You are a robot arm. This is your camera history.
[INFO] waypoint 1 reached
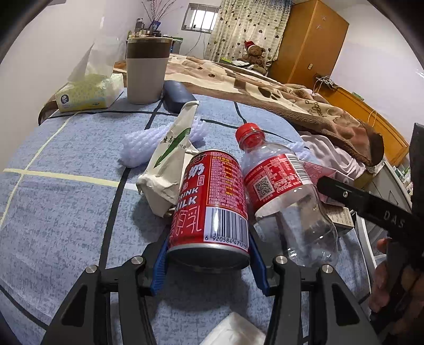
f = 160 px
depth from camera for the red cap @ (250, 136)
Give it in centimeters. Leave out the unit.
13

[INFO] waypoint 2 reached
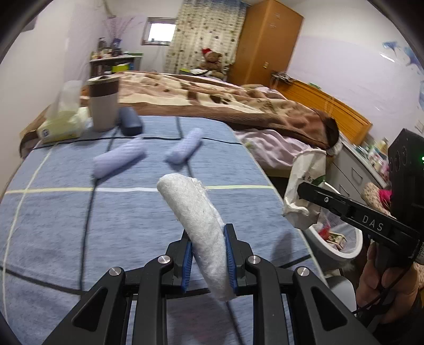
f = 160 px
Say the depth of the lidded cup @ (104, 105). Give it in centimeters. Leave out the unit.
28

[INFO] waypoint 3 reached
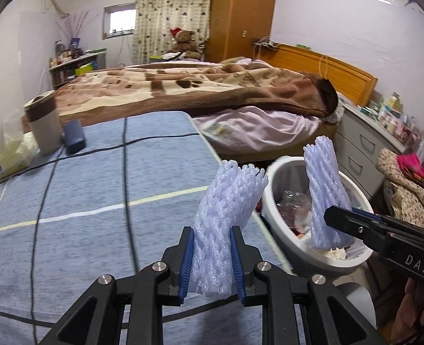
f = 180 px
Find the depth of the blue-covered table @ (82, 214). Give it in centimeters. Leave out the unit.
20

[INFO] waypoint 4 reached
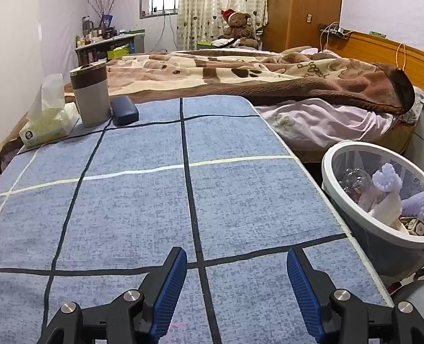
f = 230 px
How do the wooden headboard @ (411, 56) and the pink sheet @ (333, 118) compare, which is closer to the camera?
pink sheet

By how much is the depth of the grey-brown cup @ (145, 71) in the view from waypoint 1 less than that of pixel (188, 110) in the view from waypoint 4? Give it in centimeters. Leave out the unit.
26

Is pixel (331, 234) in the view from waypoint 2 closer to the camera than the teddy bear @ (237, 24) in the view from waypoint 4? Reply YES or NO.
YES

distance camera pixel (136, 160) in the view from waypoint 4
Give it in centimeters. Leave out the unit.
33

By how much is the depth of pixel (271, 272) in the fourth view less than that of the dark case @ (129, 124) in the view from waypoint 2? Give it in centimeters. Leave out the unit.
15

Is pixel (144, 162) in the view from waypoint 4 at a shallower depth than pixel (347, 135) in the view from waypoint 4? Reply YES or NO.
YES

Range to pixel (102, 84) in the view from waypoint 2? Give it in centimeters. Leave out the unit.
25

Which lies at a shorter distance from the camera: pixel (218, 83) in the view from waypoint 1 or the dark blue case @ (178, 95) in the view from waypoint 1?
dark blue case @ (178, 95) in the view from waypoint 1

